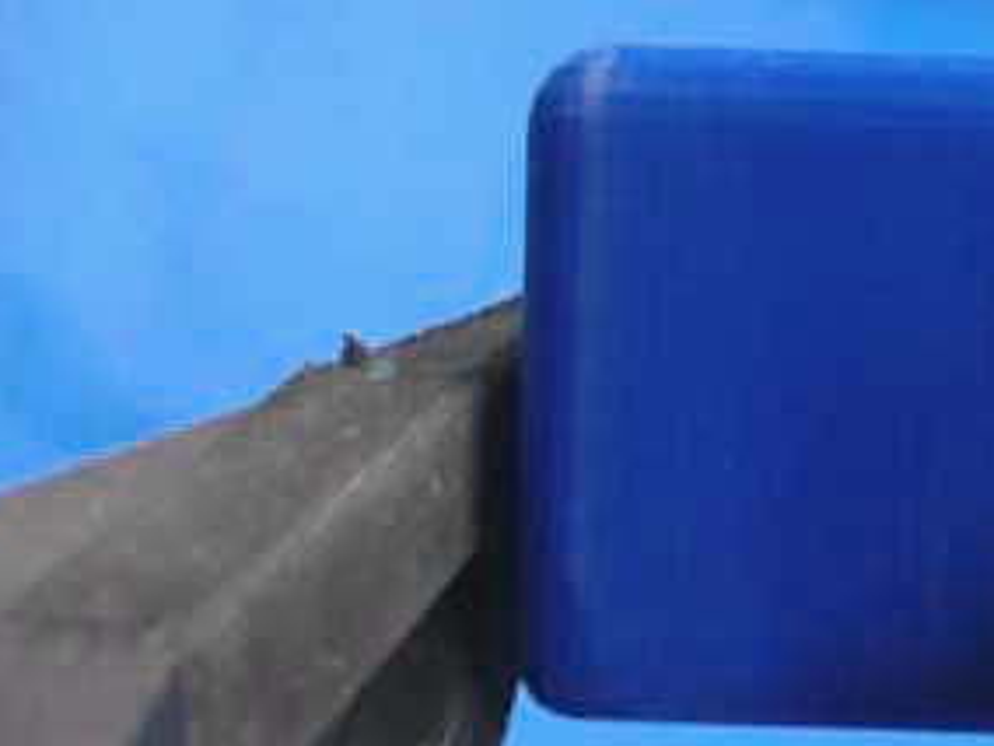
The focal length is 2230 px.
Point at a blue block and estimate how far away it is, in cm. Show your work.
Position in the image: (855, 383)
Edge pixels: (846, 726), (870, 58)
Span in pixels = sqrt((870 - 846)^2 + (726 - 58)^2) = 668 px
Real span: about 4.1 cm
Depth = focal length * real span / span in pixels = 2230 * 4.1 / 668 = 13.7 cm
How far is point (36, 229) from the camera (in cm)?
50.7
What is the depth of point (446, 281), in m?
0.495
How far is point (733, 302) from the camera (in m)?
0.137
